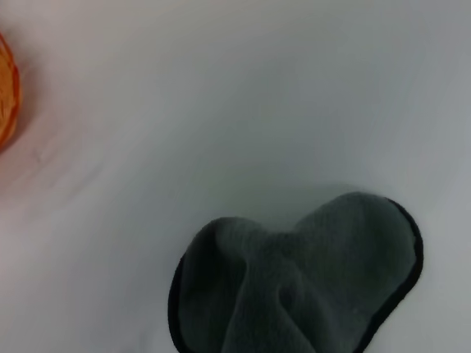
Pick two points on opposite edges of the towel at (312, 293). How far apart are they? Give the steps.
True size: about 15.5 cm
Edges: (169, 293), (408, 293)
Size in pixels = 408 - 169 = 239 px
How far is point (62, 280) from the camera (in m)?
0.356
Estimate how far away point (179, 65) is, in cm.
35.4
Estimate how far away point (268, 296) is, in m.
0.233
